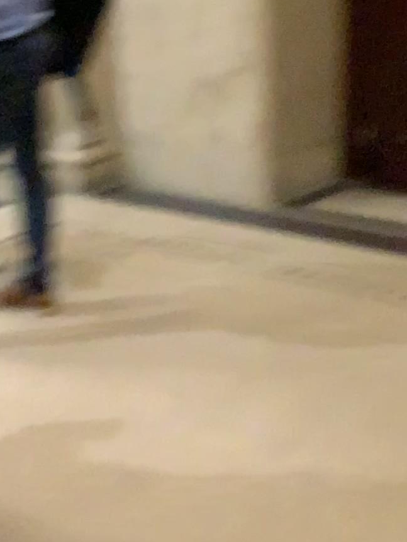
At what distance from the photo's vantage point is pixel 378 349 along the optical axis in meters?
3.27

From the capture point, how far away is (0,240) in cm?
352

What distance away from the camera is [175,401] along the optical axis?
3.00m

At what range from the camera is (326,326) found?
11.3 feet

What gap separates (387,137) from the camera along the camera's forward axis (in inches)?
192

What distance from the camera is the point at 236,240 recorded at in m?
4.30

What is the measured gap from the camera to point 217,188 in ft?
16.0

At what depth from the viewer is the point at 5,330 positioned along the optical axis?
352 cm

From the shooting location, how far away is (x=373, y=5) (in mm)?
4692
